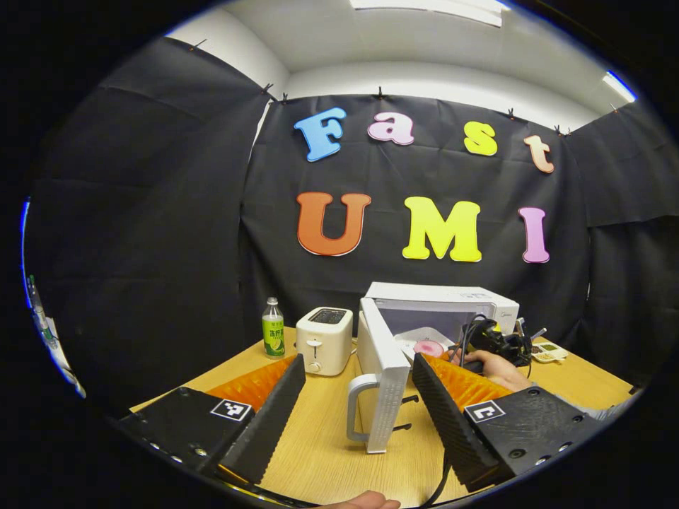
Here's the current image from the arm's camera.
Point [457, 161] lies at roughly 32.5 inches from the camera.
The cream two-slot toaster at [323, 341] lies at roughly 18.9 inches from the camera.
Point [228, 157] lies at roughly 31.8 inches from the camera.
